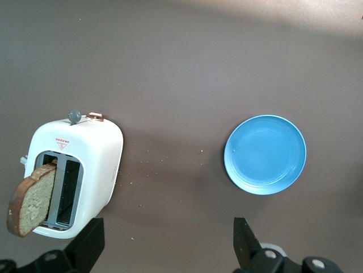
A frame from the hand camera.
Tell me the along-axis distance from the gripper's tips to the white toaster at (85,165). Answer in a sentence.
The white toaster at (85,165) lies ahead of the gripper tips, along the gripper axis, by 22.4 centimeters.
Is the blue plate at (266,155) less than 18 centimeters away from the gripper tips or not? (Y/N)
N
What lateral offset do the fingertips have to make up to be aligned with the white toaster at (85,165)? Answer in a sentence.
Seen from the wrist camera, the white toaster at (85,165) is offset from the fingertips by 16.3 centimeters left.
